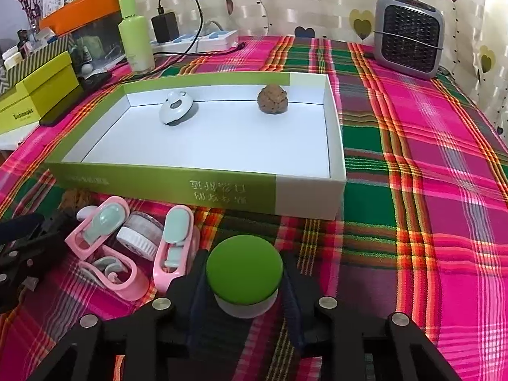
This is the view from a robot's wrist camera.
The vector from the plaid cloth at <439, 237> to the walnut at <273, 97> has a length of 18.0 centimeters.
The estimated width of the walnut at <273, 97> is 2.8 centimeters.
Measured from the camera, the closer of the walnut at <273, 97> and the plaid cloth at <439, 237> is the plaid cloth.
